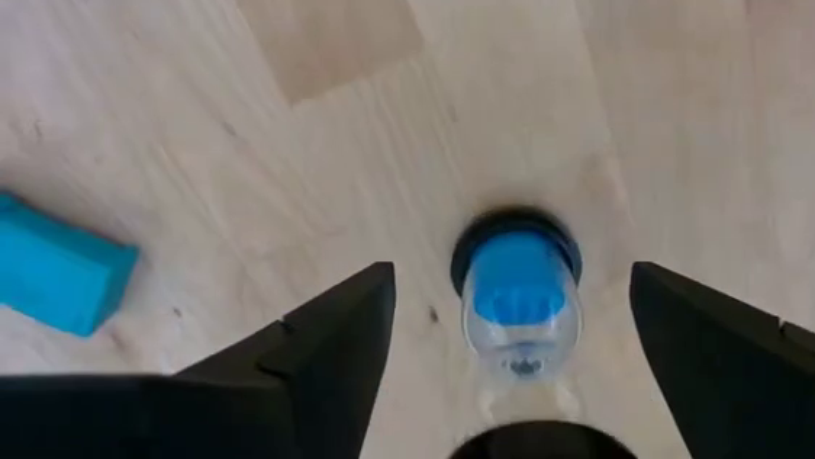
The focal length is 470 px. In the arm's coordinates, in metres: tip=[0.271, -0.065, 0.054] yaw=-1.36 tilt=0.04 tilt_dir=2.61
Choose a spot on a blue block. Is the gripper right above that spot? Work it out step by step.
Blue block: at (65, 269)
Going straight down, the gripper lands at: (503, 188)
Gap right in the picture ≈ -0.149 m
Gap up in the picture ≈ -0.024 m
Picture right, in the arm's axes = (cos(yaw), sin(yaw)) = (cos(-1.36), sin(-1.36)) = (0.209, -0.978)
Picture up, in the arm's axes = (-sin(yaw), cos(yaw)) = (0.978, 0.209)
Move = gap right * picture right + gap up * picture up = -0.149 * (0.209, -0.978) + (-0.024) * (0.978, 0.209) = (-0.055, 0.141) m
New position = tip + move = (0.271, -0.065) + (-0.055, 0.141) = (0.216, 0.076) m
Length of the move = sqrt((-0.055)^2 + 0.141^2) = 0.151 m
Lined up (within 0.02 m)? 0.151 >= 0.02, so no
